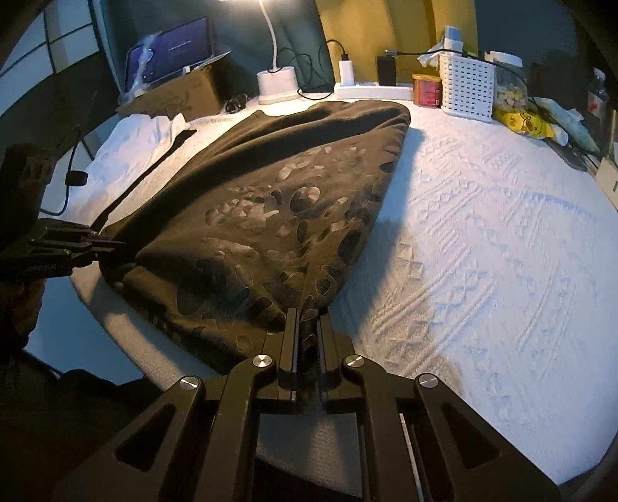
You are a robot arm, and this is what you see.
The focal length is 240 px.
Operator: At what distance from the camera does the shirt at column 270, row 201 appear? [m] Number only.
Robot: 0.181
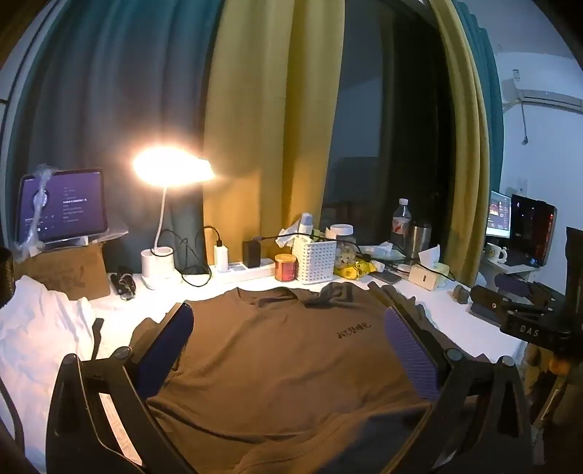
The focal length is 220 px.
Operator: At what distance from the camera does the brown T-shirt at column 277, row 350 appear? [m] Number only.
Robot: 0.336
